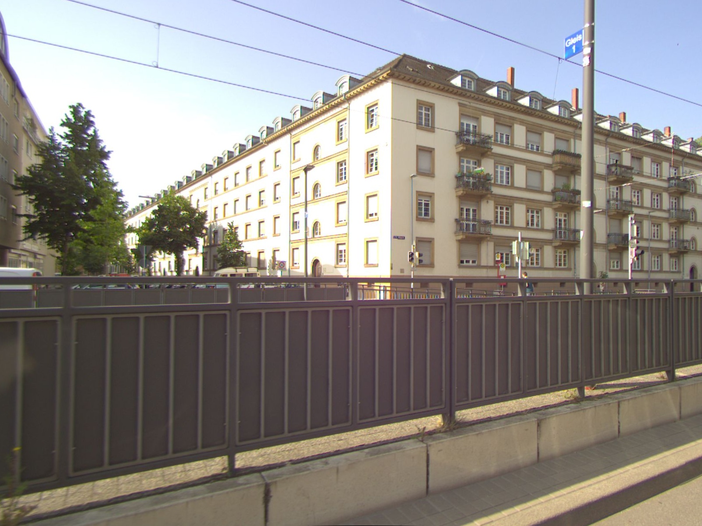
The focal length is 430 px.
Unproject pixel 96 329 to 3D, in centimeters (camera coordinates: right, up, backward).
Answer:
(-548, -139, -954)

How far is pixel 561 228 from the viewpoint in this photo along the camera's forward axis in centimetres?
3656

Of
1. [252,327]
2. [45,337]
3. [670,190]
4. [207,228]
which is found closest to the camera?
[45,337]

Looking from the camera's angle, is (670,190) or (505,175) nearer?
(505,175)

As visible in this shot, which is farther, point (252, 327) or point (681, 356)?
point (252, 327)

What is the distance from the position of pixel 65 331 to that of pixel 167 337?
1.96m

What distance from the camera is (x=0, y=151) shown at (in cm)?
3180

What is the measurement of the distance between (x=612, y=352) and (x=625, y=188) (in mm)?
46805

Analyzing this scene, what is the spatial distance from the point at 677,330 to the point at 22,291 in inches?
517

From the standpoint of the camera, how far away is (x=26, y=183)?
31.9 m

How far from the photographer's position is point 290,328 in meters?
11.6

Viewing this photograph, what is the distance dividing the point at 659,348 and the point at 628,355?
18.4 inches

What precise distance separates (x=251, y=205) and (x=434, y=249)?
24460mm

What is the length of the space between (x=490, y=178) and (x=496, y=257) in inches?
241

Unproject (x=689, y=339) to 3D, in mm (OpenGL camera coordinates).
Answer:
(3594, -783, -4439)

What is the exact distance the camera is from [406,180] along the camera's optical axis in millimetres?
30220

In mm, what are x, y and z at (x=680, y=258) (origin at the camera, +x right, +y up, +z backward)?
(36929, 500, -47064)

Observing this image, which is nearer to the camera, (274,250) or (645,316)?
(645,316)

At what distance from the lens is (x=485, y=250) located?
110ft

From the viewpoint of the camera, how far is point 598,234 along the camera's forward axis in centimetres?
4029

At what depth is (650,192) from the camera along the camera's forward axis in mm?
45028

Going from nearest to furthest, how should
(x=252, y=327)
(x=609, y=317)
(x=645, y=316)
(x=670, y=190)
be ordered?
(x=609, y=317), (x=645, y=316), (x=252, y=327), (x=670, y=190)

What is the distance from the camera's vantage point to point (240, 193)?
167 ft
